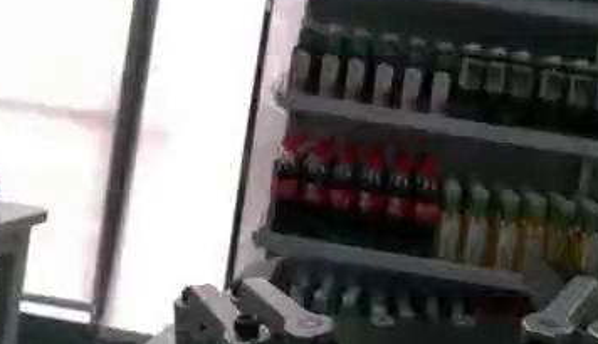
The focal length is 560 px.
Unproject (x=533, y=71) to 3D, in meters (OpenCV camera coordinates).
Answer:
(0.605, -0.259, 1.352)

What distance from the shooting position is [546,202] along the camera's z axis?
4.468 feet

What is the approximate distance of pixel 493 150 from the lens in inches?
65.97

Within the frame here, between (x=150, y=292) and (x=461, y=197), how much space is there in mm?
1315

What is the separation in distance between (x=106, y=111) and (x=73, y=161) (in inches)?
9.20

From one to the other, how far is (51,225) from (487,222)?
5.513ft

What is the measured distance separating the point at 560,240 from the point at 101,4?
1814mm

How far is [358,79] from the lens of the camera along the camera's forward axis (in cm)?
141.2

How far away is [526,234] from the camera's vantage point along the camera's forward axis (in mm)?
1343

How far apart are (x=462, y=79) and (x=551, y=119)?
258 millimetres

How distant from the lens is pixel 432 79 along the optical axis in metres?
1.390

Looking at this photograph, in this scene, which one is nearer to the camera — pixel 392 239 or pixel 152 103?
pixel 392 239

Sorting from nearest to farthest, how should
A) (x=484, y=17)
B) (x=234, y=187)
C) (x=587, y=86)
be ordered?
(x=587, y=86) < (x=484, y=17) < (x=234, y=187)

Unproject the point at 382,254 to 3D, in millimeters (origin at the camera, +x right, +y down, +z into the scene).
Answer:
(208, 201, 1368)

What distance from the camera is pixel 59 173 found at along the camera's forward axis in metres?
2.256

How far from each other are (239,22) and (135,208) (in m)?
0.800

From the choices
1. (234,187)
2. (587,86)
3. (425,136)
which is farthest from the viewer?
(234,187)

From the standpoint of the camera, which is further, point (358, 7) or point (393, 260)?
point (358, 7)

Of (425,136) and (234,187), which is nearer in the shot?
(425,136)

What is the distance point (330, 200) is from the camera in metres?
1.413

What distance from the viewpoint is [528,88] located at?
1.353 meters

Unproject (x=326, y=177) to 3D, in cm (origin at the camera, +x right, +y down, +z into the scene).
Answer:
(7.5, 1.1, 142.3)

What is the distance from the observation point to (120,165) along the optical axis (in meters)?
2.150
